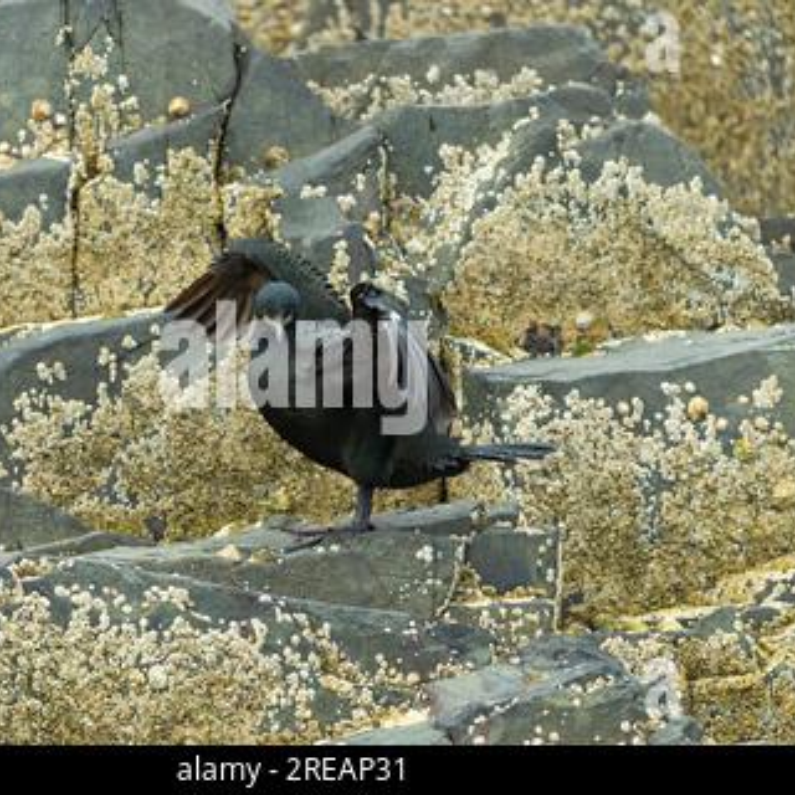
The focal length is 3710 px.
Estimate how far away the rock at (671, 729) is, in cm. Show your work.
Endpoints: (647, 738), (702, 738)
Actual span ≈ 23.7 cm
Apparent span = 702 - 647 = 55 px
Distance = focal length · actual span / apparent span = 3710 · 23.7 / 55 = 1598.7 cm
